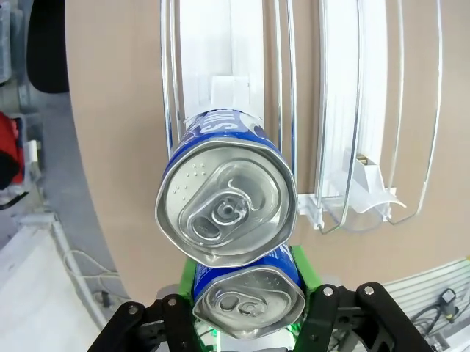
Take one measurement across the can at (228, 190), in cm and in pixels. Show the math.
True size ≈ 4.7 cm
Endpoints: (170, 161), (294, 223)
Size in the image = √((294 − 170)² + (223 − 161)²) = 139 px
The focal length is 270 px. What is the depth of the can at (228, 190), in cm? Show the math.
Depth = focal length × true size ÷ size in the image = 270 × 4.7 ÷ 139 = 9.1 cm
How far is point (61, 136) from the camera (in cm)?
107.8
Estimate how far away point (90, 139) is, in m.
0.214
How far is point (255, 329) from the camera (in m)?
0.115
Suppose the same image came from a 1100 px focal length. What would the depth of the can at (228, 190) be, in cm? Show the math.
Depth = focal length × true size ÷ size in the image = 1100 × 4.7 ÷ 139 = 37.2 cm
